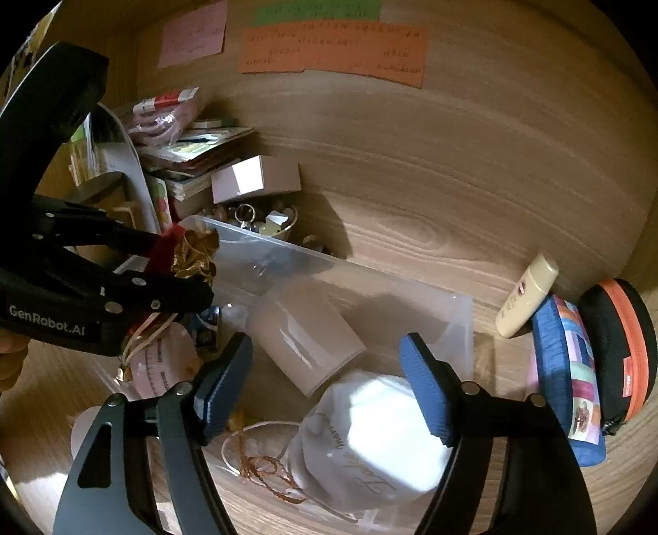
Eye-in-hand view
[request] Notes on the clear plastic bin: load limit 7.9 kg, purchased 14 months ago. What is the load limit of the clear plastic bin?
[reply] 7.9 kg
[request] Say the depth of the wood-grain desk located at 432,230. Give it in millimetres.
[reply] about 249 mm
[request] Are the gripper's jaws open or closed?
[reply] They are open
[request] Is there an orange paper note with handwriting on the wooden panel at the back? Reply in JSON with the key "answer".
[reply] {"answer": "yes"}
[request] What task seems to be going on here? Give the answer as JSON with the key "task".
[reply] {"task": "picking up or placing items in a clear plastic bin on a wooden desk"}
